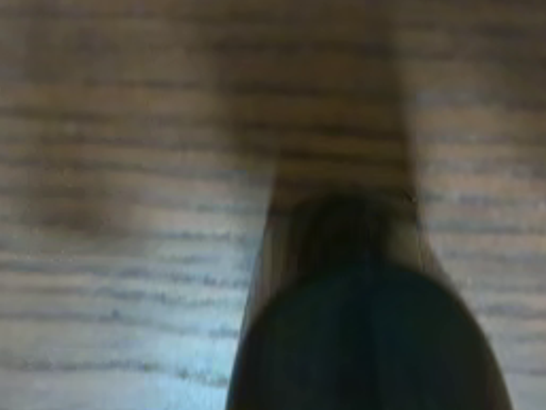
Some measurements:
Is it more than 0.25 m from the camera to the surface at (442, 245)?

No.

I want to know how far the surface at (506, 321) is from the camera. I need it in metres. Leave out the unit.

0.142

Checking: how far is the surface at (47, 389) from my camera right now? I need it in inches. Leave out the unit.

5.9

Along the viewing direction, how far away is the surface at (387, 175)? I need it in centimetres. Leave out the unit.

13.7

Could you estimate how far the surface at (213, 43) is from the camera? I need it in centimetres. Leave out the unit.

13.4

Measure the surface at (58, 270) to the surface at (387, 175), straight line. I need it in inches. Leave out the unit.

2.8

